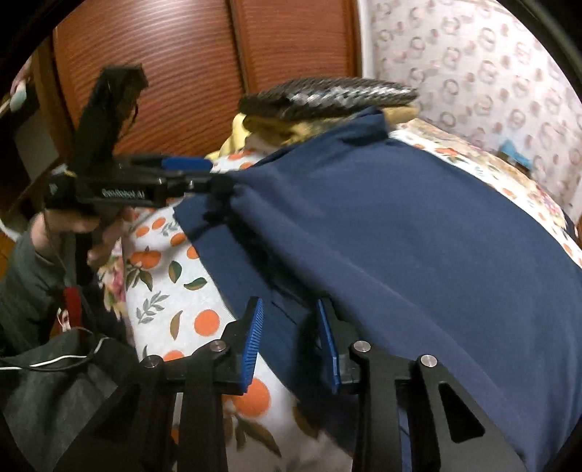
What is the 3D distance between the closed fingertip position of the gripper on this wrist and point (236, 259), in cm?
7.3

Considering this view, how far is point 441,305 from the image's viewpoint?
125mm

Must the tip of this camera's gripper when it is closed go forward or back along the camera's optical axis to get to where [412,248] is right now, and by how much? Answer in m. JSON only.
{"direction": "forward", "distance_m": 0.026}

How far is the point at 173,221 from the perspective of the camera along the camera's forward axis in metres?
0.225

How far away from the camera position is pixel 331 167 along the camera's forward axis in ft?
0.679

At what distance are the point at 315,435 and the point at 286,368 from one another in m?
0.046

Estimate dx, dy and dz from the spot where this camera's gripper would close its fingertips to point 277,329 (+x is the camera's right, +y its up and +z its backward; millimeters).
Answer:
(-9, -15, -11)

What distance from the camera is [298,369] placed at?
12.2 centimetres

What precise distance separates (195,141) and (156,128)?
0.164 metres

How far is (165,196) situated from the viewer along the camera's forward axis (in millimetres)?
137

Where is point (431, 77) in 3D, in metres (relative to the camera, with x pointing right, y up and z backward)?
(1.118, 1.364, -1.154)

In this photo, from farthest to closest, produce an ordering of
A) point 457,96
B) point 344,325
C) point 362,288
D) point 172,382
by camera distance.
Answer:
point 457,96 > point 362,288 > point 344,325 > point 172,382

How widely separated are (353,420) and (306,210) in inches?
5.90

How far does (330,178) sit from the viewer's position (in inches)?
7.87

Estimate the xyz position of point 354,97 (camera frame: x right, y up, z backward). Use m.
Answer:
(0.075, 0.178, -0.217)

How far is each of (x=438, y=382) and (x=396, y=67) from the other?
7.238 feet

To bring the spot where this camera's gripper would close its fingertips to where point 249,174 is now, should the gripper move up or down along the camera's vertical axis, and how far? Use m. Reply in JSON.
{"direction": "up", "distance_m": 0.096}

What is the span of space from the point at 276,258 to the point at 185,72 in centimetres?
75.0

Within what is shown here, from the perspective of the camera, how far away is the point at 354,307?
4.33 inches

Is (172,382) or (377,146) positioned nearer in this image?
(172,382)

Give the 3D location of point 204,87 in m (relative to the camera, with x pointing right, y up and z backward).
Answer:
(-0.290, 0.550, -0.593)

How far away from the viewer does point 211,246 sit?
19.3 centimetres

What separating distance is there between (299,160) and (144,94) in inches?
26.37

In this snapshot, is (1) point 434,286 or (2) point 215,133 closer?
(1) point 434,286

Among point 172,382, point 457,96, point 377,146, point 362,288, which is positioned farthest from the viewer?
point 457,96

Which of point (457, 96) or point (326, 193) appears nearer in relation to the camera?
point (326, 193)

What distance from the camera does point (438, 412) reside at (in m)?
0.043
